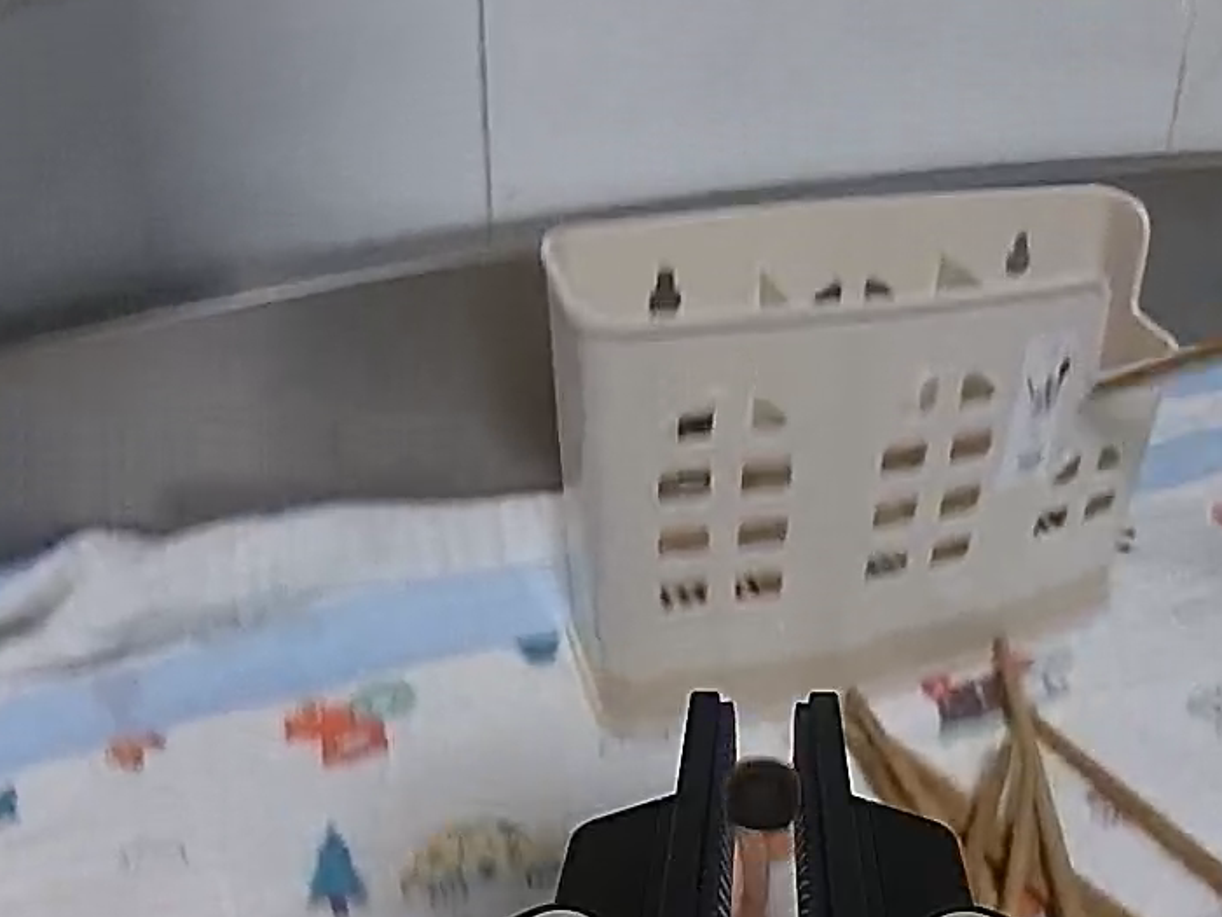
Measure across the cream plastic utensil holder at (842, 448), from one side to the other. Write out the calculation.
Physical size ≈ 15.2 cm
Edge pixels: (848, 199), (890, 676)
Apparent size = √((890 − 848)² + (676 − 199)²) = 479 px
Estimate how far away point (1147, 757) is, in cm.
32.9
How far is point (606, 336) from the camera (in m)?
0.25
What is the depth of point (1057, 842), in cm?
29.3
